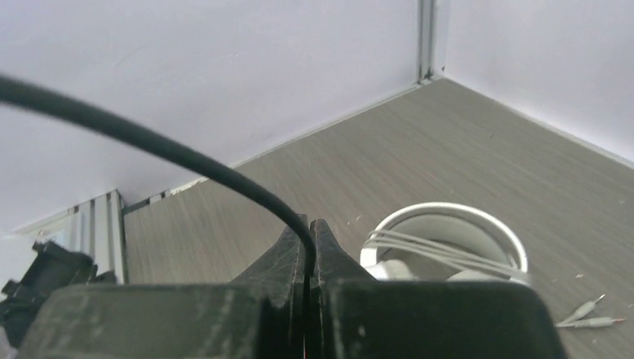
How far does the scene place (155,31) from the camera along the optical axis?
563 millimetres

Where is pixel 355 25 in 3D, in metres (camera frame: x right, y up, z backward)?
(0.077, 0.310, -0.712)

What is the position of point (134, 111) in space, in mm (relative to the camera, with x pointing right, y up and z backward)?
(-320, 118, -614)

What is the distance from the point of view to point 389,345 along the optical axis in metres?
0.030

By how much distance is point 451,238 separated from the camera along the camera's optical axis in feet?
1.471

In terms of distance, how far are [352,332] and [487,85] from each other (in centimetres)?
78.5

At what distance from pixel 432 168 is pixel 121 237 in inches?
20.66

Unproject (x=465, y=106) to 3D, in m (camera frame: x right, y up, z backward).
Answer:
(0.289, 0.143, -0.688)

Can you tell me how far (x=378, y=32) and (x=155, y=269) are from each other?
61.9cm

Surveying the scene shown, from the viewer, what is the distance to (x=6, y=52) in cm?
49.4

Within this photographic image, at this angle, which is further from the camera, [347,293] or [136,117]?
[136,117]

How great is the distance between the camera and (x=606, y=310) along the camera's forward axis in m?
0.364

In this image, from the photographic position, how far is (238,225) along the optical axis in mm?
549

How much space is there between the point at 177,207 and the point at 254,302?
0.617 meters

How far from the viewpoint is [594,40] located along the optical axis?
19.92 inches

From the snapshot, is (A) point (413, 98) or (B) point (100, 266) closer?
(B) point (100, 266)

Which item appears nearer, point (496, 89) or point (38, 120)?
point (38, 120)

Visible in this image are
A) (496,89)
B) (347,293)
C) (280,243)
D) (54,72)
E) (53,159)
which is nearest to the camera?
(347,293)

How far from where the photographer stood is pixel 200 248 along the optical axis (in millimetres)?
527

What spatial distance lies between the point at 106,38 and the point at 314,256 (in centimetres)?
59.4

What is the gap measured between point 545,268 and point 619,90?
300 mm

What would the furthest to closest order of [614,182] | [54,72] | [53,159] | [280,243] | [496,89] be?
[496,89] > [53,159] > [54,72] > [614,182] > [280,243]

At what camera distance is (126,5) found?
526 millimetres
